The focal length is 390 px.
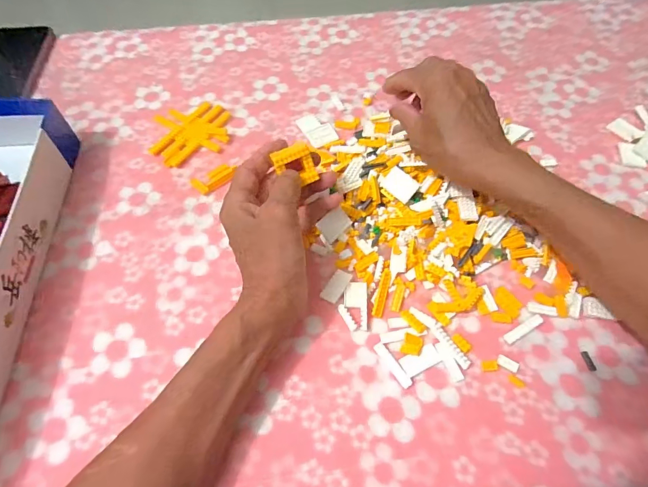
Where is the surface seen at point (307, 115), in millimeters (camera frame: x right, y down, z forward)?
(-20, -155, 469)

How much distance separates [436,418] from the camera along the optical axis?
29.4cm

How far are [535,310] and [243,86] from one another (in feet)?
1.37

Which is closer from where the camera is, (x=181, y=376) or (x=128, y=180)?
(x=181, y=376)

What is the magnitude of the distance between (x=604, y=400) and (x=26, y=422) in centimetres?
44.3

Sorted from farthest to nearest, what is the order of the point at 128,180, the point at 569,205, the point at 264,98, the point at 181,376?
the point at 264,98 > the point at 128,180 > the point at 569,205 > the point at 181,376

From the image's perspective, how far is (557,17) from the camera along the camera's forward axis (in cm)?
56.9

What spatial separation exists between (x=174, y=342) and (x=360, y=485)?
7.15 inches

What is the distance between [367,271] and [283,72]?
311 millimetres

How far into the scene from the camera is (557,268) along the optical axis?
0.35m

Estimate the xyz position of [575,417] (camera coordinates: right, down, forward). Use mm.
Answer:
(191, 132, 294)

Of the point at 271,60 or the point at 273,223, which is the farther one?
the point at 271,60

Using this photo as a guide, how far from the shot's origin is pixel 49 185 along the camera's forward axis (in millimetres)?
376

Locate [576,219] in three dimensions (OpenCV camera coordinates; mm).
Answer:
(189, -18, 291)

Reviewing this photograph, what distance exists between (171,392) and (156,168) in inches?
10.40

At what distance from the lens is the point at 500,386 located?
0.31 meters

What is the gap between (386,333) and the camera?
326mm

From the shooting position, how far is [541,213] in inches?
11.93

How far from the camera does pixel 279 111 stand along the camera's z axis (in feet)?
1.55

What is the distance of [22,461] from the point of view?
0.28 metres

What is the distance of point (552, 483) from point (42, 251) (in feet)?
1.50

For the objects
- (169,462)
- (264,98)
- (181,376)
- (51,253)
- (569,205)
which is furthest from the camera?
(264,98)
